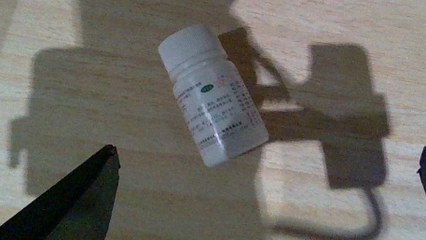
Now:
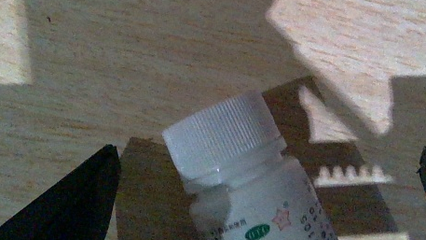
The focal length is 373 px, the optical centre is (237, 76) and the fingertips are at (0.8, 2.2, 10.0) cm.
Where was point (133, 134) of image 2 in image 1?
[142, 59]
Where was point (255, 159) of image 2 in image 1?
[206, 55]
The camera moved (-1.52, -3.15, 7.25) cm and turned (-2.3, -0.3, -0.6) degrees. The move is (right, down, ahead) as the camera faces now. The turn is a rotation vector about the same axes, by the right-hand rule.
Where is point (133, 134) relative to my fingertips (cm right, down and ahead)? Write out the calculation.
Same point in image 1: (142, 59)
Lens distortion: small
Without the rotation = (142, 59) rotated by (2.3, 0.3, 0.6) degrees = (144, 43)
Disparity in y = 43 − 134 = -91 px
Pixels from centre = 43 − 76 = -33 px
Depth = (focal length × move down − pixels from centre × move ahead) ÷ disparity = (373 × (-3.15) − (-33) × 7.25) ÷ (-91) = (-1174.95 − (-239.25)) ÷ (-91) = -935.7 ÷ (-91) = 10.3 cm
Right of the camera = (x − centre x) × depth ÷ focal length = (133 − 237) × 10.3 ÷ 373 = -2.9 cm
Down from the camera = (y − centre y) × depth ÷ focal length = (134 − 76) × 10.3 ÷ 373 = 1.6 cm
Offset = (right, down, depth) − fingertips = (-2.9, 1.6, 10.3) − (0.8, 2.2, 10.0) = (-3.7, -0.6, 0.3) cm
Between the fingers? maybe
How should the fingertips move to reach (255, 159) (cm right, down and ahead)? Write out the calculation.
Same point in image 1: (206, 55)
Lens distortion: small
Without the rotation = (206, 55) rotated by (2.3, 0.3, 0.6) degrees = (208, 40)
Disparity in y = 40 − 159 = -119 px
Pixels from centre = 40 − 76 = -36 px
Depth = (focal length × move down − pixels from centre × move ahead) ÷ disparity = (373 × (-3.15) − (-36) × 7.25) ÷ (-119) = (-1174.95 − (-261)) ÷ (-119) = -913.95 ÷ (-119) = 7.7 cm
Right of the camera = (x − centre x) × depth ÷ focal length = (255 − 237) × 7.7 ÷ 373 = 0.4 cm
Down from the camera = (y − centre y) × depth ÷ focal length = (159 − 76) × 7.7 ÷ 373 = 1.7 cm
Offset = (right, down, depth) − fingertips = (0.4, 1.7, 7.7) − (0.8, 2.2, 10.0) = (-0.4, -0.5, -2.3) cm
Between the fingers? maybe
